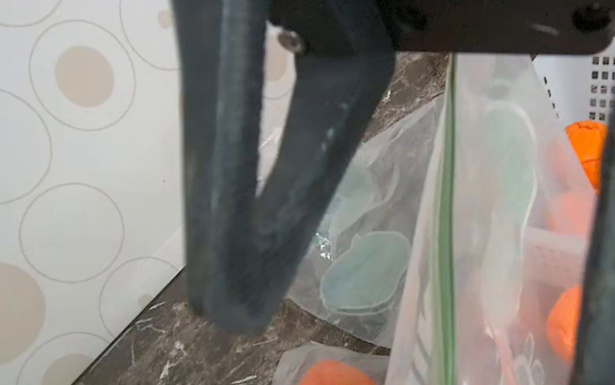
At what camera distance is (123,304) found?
70.0cm

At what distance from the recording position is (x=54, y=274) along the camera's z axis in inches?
25.46

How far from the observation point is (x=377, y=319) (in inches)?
19.53

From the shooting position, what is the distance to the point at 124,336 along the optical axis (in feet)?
2.132

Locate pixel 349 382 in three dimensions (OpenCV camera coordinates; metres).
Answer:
(0.034, 0.138, 0.397)

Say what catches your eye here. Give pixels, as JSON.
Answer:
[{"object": "zip-top bag", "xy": [497, 280]}]

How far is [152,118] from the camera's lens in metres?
0.700

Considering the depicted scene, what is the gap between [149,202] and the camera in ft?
2.326

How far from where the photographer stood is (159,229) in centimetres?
72.2

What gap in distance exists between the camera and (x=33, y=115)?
2.031 ft
